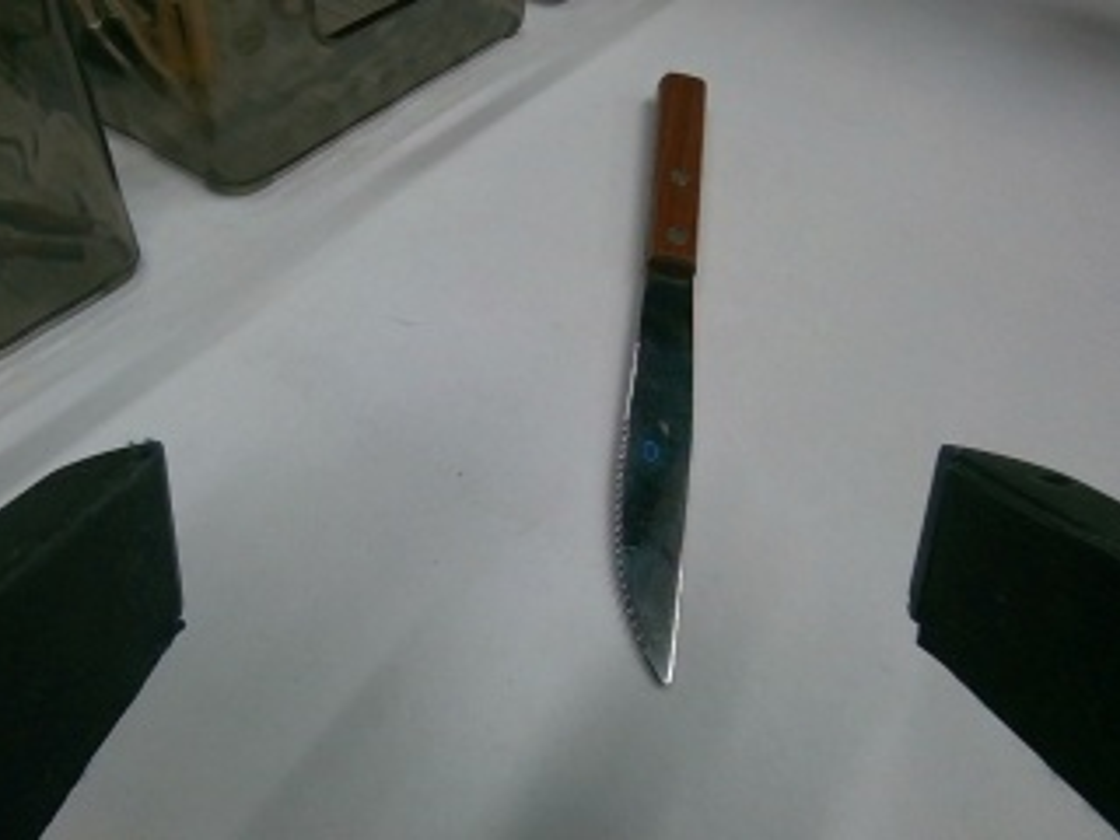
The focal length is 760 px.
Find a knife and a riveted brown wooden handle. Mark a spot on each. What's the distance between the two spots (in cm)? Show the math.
Knife: pixel (659, 404), depth ≈ 17.3 cm
Riveted brown wooden handle: pixel (684, 92), depth ≈ 24.4 cm
Offset across the image ≈ 10.5 cm
Depth offset = 24.4 − 17.3 = 7.1 cm
Straight-line distance = √(offset across the image² + depth offset²) = √(10.5² + 7.1²) = 12.7 cm
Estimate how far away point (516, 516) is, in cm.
15.7
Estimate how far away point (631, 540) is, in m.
0.152
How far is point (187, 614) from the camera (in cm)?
13.7
